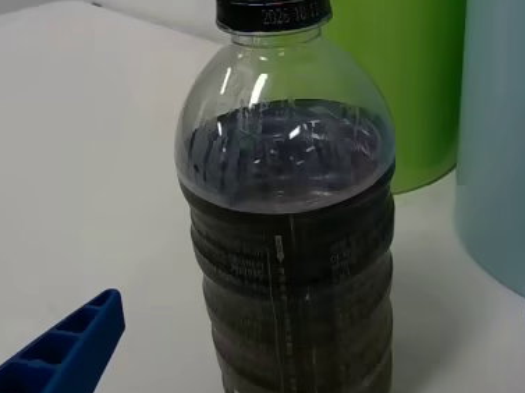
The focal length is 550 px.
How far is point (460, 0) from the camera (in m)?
0.297
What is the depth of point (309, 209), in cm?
14.6
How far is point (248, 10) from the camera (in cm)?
14.0
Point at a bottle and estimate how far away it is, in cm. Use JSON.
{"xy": [287, 209], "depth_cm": 14.5}
